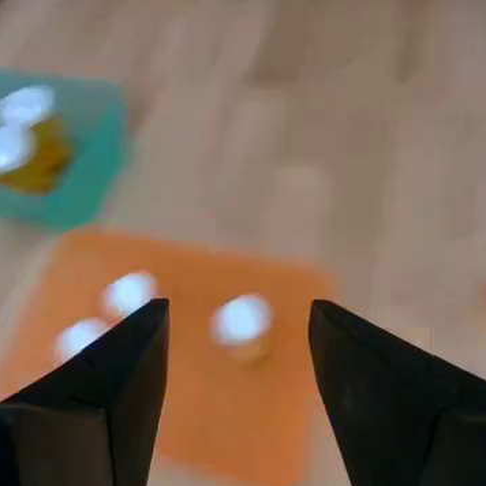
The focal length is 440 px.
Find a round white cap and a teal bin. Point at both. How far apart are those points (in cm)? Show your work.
Round white cap: at (243, 316), depth ≈ 26.2 cm
Teal bin: at (89, 100), depth ≈ 40.2 cm
Gap in the image plane ≈ 21.6 cm
Depth gap = 40.2 − 26.2 = 14.0 cm
Straight-line distance = √(gap in the image plane² + depth gap²) = √(21.6² + 14.0²) = 25.7 cm
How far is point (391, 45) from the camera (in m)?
0.463
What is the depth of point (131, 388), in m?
0.075
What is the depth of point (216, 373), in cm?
31.5
